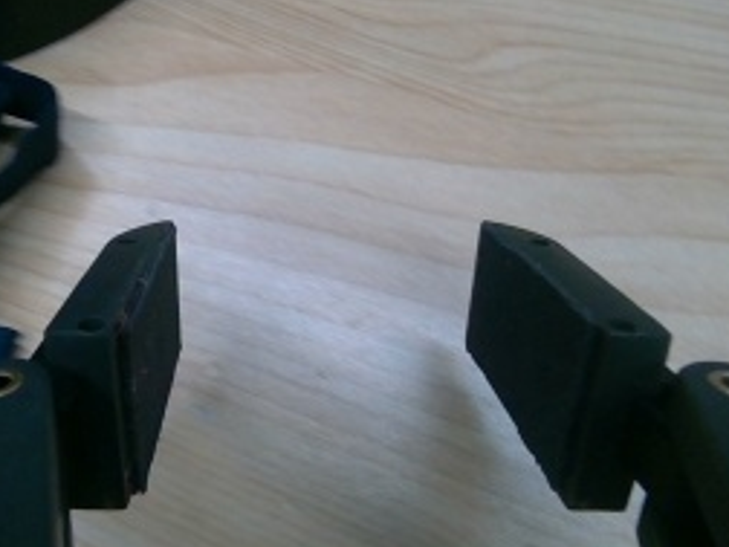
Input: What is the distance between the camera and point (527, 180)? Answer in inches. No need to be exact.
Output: about 6in
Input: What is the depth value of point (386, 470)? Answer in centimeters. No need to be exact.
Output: about 11cm
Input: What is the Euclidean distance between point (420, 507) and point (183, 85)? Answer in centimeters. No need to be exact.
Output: about 11cm
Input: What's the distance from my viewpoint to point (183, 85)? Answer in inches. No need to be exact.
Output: about 6in
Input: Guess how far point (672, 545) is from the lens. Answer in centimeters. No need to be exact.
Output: about 7cm
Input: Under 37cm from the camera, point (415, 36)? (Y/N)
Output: Y
